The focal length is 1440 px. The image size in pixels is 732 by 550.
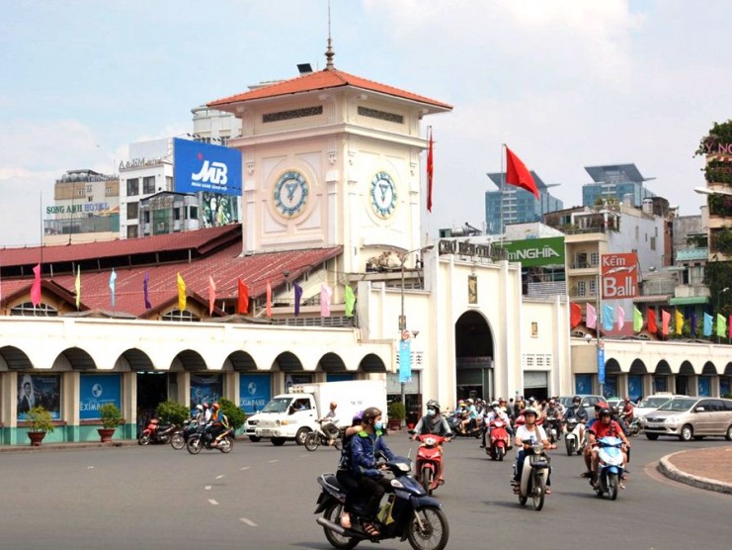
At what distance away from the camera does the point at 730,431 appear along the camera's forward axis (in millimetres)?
50739

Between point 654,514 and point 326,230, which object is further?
point 326,230

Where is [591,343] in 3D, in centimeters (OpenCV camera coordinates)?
(1245, 380, 8005)

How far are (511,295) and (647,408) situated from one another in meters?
21.8

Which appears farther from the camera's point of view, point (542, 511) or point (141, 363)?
point (141, 363)

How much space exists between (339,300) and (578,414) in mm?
30151

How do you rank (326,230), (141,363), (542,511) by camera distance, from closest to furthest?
1. (542,511)
2. (141,363)
3. (326,230)

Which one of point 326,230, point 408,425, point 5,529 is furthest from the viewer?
point 326,230

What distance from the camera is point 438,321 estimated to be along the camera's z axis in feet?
227

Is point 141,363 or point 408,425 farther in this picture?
point 408,425

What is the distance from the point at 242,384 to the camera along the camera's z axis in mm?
60413

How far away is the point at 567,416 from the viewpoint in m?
49.2

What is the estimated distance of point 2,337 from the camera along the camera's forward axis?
48.7 metres

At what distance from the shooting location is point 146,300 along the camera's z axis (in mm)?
63293

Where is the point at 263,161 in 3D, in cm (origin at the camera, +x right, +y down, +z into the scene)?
(-569, -627, 7969)

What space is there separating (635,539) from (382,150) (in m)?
61.5

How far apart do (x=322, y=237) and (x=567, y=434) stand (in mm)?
37386

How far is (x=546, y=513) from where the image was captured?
22.1m

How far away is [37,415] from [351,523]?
112 ft

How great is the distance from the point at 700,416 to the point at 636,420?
4.04 metres

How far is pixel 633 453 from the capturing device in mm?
41096

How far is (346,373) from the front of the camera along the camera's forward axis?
6519cm

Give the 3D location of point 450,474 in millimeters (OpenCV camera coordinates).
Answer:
(1864, 4370, 31687)
